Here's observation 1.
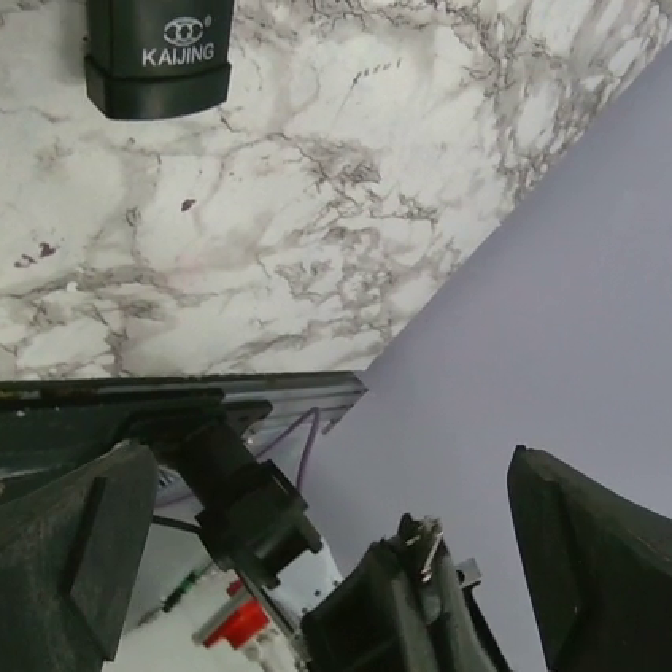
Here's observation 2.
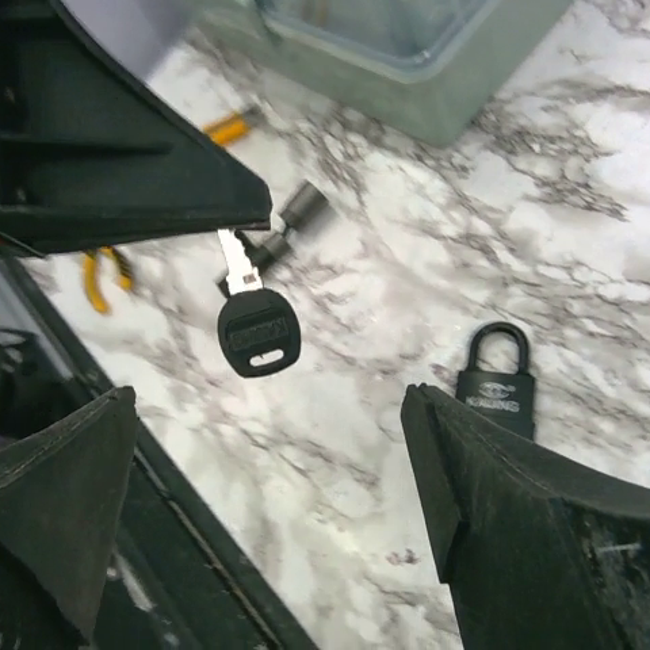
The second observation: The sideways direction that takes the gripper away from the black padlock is left.
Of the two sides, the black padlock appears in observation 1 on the left.
